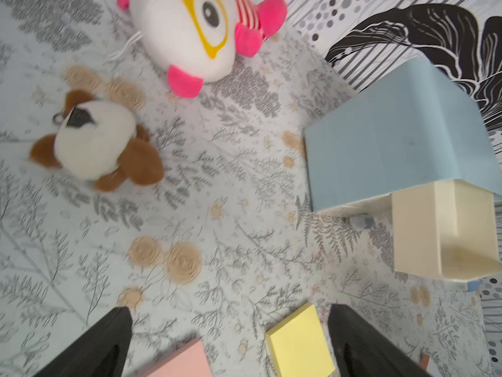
Q1. Which way should the plush toy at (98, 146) slide to get farther from the centre of the photo, left or right?
A1. left

Q2. Laying a cloth over one half of the frame, right or left, which half leaves the plush toy covered?
A2. left

Q3. Tearing strips off a print of this image starting at its bottom, which of the pink sticky note or the plush toy is torn away first?
A3. the pink sticky note

